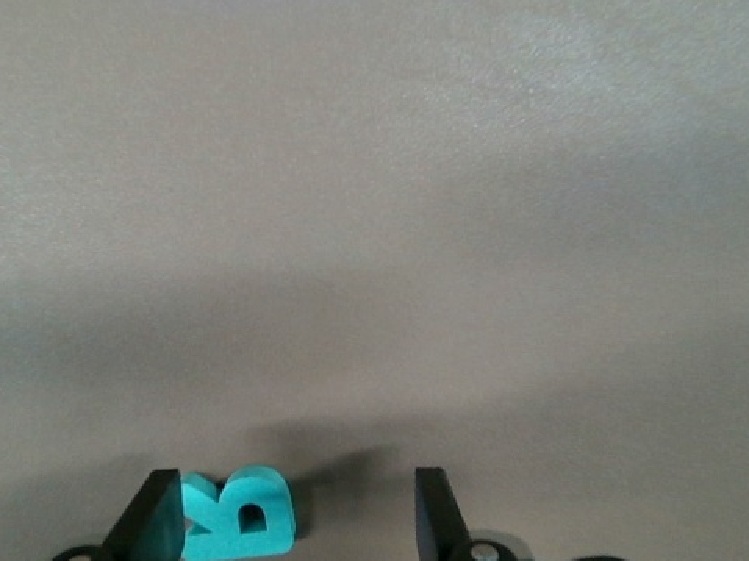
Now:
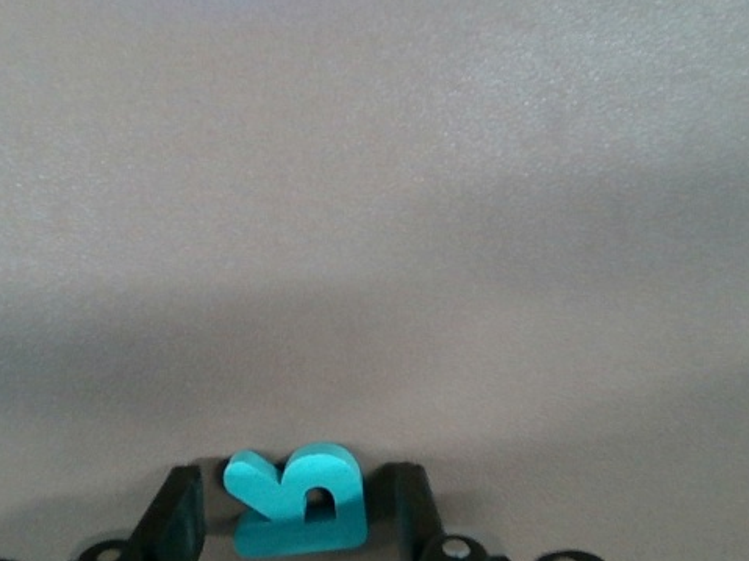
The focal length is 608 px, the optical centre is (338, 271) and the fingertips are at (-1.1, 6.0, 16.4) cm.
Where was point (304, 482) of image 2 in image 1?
[238, 500]
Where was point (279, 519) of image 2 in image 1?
[218, 531]
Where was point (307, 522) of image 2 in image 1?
[242, 533]
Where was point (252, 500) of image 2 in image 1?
[195, 516]
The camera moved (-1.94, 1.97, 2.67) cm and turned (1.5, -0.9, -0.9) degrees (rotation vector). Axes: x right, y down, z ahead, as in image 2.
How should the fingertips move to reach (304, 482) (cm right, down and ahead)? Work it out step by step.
In image 1: (238, 500)
Lens distortion: small
With the camera's turn undone = (238, 500) rotated by (-1.5, 0.9, 0.9) degrees = (243, 516)
Disparity in x = 243 - 304 = -61 px
Pixels from centre = 243 - 338 = -95 px
Depth = (focal length · move right - pixels from centre · move ahead) / disparity = (608 · (-1.94) - (-95) · 2.67) / (-61) = (-1179.52 - (-253.65)) / (-61) = -925.87 / (-61) = 15.2 cm
Right of the camera = (x - centre x) · depth / focal length = (304 - 338) · 15.2 / 608 = -0.8 cm
Down from the camera = (y - centre y) · depth / focal length = (482 - 271) · 15.2 / 608 = 5.3 cm
Offset = (right, down, depth) - fingertips = (-0.8, 5.3, 15.2) - (-1.1, 6.0, 16.4) = (0.3, -0.7, -1.2) cm
Would closing now pinch that exact spot? yes
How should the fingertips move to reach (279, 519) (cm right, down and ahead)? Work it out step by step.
In image 1: (218, 531)
Lens distortion: small
With the camera's turn undone = (218, 531) rotated by (-1.5, 0.9, 0.9) degrees = (222, 547)
Disparity in x = 222 - 279 = -57 px
Pixels from centre = 222 - 338 = -116 px
Depth = (focal length · move right - pixels from centre · move ahead) / disparity = (608 · (-1.94) - (-116) · 2.67) / (-57) = (-1179.52 - (-309.72)) / (-57) = -869.8 / (-57) = 15.3 cm
Right of the camera = (x - centre x) · depth / focal length = (279 - 338) · 15.3 / 608 = -1.5 cm
Down from the camera = (y - centre y) · depth / focal length = (519 - 271) · 15.3 / 608 = 6.2 cm
Offset = (right, down, depth) - fingertips = (-1.5, 6.2, 15.3) - (-1.1, 6.0, 16.4) = (-0.4, 0.2, -1.1) cm
Would closing now pinch that exact spot? yes
